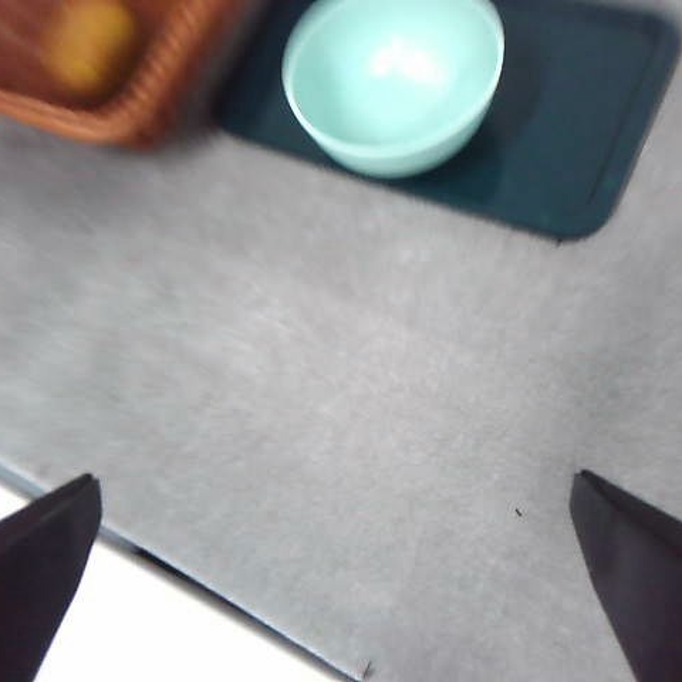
The in-plane displacement between the gripper axis and the mint-teal bowl seen at (394, 78) amounts to 3.6cm right and 7.9cm up.
The left-right offset of the dark plate seen at (580, 128) with respect to the end effector is 14.2cm right.
Moving straight along its axis, the tool tip reaches the level of the mint-teal bowl seen at (394, 78) after 32.8cm.
To point right at the dark plate seen at (580, 128), the image-frame shift for the gripper is up.
